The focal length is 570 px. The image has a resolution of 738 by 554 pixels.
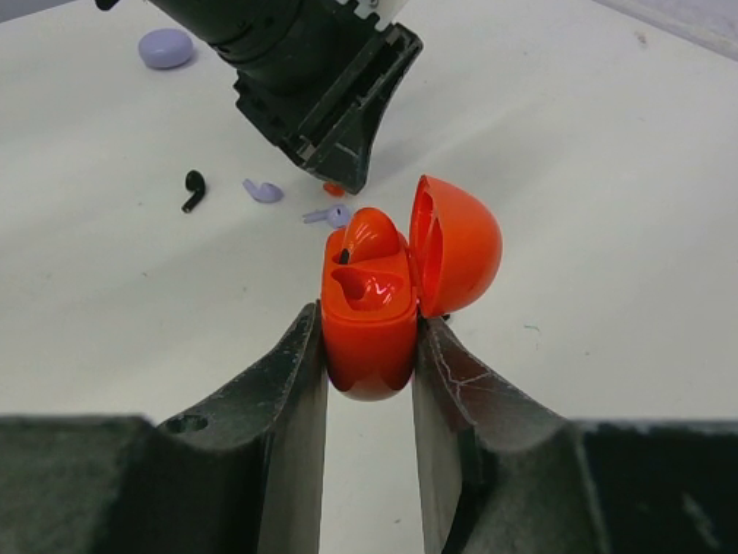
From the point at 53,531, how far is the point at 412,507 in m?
0.266

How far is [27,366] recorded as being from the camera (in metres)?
0.327

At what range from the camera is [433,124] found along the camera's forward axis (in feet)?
1.527

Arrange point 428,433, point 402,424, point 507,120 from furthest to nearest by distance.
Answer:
point 507,120
point 402,424
point 428,433

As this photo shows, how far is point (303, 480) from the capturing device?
0.300ft

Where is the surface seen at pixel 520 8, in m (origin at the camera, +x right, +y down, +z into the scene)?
(0.164, -0.289, 0.595)

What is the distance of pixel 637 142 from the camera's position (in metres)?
0.451

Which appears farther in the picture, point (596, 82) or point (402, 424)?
point (596, 82)

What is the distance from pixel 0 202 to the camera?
0.411 meters

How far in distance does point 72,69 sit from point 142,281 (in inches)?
11.11

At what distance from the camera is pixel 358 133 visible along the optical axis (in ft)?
1.150

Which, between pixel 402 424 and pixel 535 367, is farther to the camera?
pixel 535 367

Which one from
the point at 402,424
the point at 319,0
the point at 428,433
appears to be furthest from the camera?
the point at 402,424

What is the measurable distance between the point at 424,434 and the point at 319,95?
0.233m

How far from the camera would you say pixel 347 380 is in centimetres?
12.1

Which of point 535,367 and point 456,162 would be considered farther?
point 456,162

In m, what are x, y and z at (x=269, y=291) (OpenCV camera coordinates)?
(-0.062, 0.009, 0.358)

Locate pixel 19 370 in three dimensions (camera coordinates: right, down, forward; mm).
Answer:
(-197, 53, 325)

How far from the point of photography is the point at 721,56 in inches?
20.95

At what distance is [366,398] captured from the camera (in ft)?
0.412

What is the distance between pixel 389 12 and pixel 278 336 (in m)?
0.192

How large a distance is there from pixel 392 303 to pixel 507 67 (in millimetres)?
466

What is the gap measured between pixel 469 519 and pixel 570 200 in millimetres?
379
